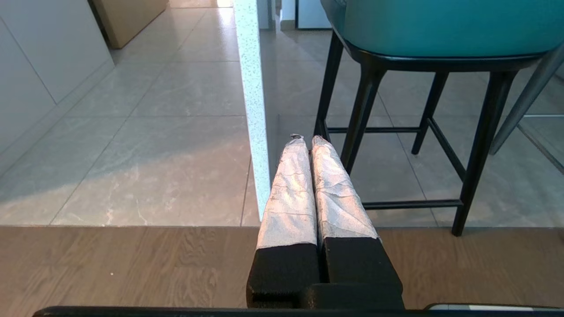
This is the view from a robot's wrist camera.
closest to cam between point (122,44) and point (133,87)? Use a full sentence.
Of point (133,87) and point (122,44), the one nearer the lens is point (133,87).
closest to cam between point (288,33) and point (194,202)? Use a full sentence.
Of point (194,202) and point (288,33), the one nearer the lens is point (194,202).
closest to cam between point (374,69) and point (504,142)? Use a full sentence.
Of point (504,142) and point (374,69), the one nearer the lens is point (374,69).
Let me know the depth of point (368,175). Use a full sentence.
Measured from the camera, point (368,175) is 104.6 centimetres away.
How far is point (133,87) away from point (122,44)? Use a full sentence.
In the real scene, point (133,87) and point (122,44) are separated by 65.1 centimetres, point to point.
